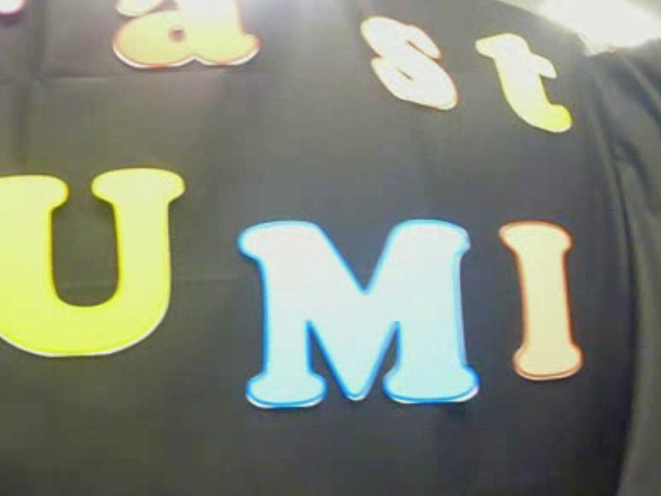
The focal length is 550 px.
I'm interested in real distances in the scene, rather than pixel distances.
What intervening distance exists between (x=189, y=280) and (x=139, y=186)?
0.558 ft

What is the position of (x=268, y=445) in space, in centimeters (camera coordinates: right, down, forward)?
(-8.0, 31.9, 74.0)

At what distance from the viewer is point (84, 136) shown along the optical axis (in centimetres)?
73.7

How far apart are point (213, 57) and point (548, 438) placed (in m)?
0.912

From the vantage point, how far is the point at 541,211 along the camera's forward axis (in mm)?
975

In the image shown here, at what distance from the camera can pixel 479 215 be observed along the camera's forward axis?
36.17 inches

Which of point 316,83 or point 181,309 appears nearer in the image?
point 181,309

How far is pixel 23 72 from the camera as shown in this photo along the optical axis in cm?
71.7

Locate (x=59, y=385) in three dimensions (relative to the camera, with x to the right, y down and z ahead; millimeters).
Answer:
(-364, 209, 658)

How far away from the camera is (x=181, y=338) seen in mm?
733

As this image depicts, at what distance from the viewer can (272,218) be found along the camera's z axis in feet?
2.632

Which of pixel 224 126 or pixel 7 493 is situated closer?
pixel 7 493

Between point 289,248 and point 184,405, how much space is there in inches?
11.74

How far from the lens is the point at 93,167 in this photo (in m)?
0.733

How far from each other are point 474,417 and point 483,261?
0.282 m

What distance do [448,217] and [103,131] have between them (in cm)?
54.4

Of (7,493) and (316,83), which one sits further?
(316,83)

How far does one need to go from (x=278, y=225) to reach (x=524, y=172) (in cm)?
50.7

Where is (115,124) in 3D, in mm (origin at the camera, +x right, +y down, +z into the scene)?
(-290, -219, 757)

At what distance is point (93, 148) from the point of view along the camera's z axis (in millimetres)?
738

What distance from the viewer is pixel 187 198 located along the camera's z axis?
0.774 meters
